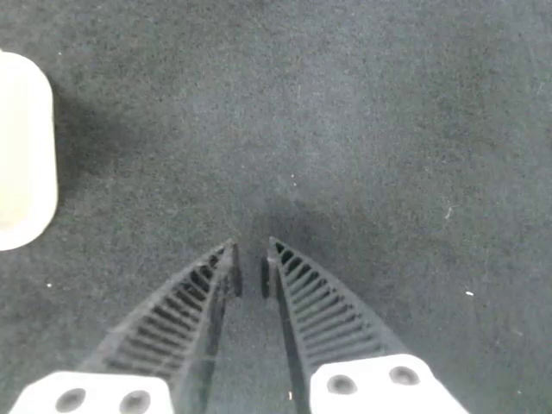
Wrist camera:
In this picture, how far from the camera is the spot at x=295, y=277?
0.113 m
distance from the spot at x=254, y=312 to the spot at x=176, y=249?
0.036 m
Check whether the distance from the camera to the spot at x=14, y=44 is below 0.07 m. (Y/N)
N
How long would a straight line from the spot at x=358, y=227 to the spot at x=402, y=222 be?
0.017 m
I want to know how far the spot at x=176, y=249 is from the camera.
0.140 m
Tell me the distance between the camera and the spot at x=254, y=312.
0.139 m
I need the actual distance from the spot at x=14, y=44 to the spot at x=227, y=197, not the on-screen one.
0.097 m
